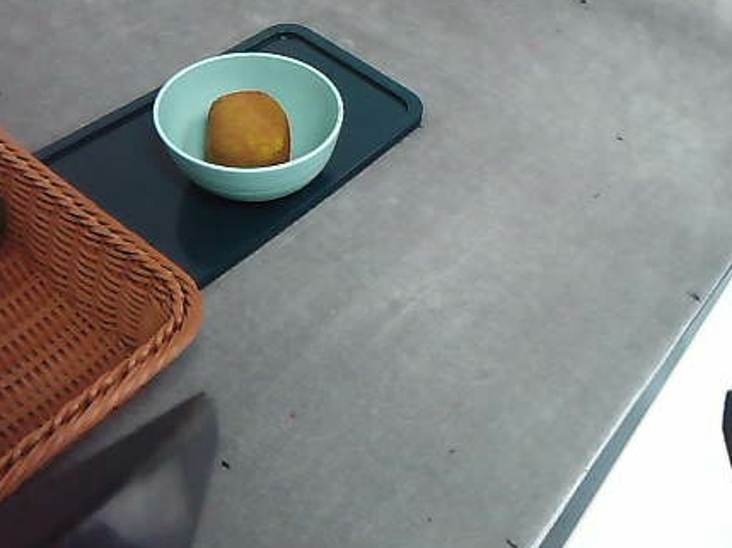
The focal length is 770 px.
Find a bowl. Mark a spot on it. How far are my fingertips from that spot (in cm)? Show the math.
Where the fingertips would meet: pixel (480, 410), depth ≈ 12.3 cm
Bowl: pixel (188, 122), depth ≈ 53.7 cm
Ahead = object depth − fingertip depth = 53.7 − 12.3 = 41.4 cm
Right of the fingertips ≈ -19.8 cm
Down from the fingertips ≈ -10.1 cm
Straight-line distance = √(ahead² + right² + down²) = √(41.4² + (-19.8)² + (-10.1)²) = 47.0 cm
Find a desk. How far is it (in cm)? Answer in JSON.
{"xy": [565, 69], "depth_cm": 69.1}
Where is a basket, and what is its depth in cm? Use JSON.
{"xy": [69, 311], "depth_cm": 45.1}
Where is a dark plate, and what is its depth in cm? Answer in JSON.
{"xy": [362, 99], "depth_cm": 62.5}
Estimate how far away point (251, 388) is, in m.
0.45
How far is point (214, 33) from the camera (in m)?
0.66
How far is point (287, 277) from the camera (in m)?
0.50
